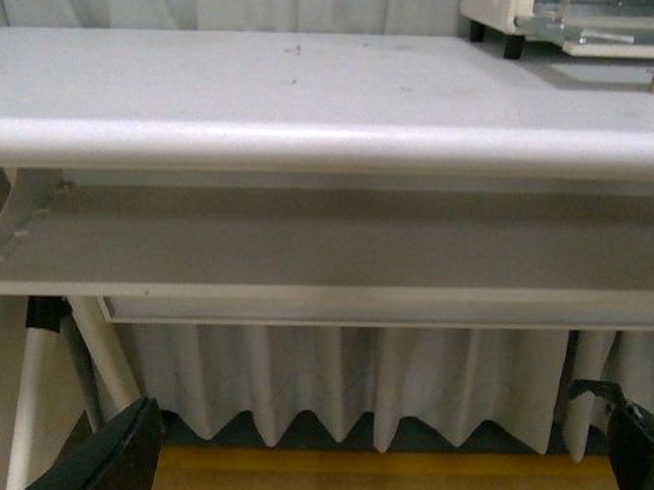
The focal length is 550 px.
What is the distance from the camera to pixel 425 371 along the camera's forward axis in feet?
2.975

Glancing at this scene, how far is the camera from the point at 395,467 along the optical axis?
34.82 inches

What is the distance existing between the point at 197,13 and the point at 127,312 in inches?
15.65

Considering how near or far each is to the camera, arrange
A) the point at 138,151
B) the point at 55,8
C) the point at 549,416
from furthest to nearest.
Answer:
the point at 549,416
the point at 55,8
the point at 138,151

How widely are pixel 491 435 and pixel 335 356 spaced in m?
0.317

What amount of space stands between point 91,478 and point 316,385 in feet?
2.831

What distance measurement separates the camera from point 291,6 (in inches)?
28.18

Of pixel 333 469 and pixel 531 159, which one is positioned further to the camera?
pixel 333 469

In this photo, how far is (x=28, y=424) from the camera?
606mm

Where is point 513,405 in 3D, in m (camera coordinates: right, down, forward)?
(0.315, 0.270, 0.911)

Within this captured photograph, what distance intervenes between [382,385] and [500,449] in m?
0.238

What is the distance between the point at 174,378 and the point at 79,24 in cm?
54.8

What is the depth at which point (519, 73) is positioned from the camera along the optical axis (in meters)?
0.492

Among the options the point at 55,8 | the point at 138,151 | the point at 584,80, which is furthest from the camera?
the point at 55,8

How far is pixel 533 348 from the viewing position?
0.861 m

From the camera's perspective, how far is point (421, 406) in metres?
0.928

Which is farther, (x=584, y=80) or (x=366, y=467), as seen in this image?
(x=366, y=467)

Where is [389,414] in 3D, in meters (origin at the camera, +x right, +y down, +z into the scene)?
(0.103, 0.279, 0.888)

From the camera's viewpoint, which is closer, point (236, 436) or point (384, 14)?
point (384, 14)

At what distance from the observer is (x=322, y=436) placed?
3.018 ft

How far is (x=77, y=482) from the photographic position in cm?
7.2

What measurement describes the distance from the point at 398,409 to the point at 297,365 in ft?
0.596

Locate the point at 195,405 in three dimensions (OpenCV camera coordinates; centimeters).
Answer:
(-22.0, 26.8, 90.2)
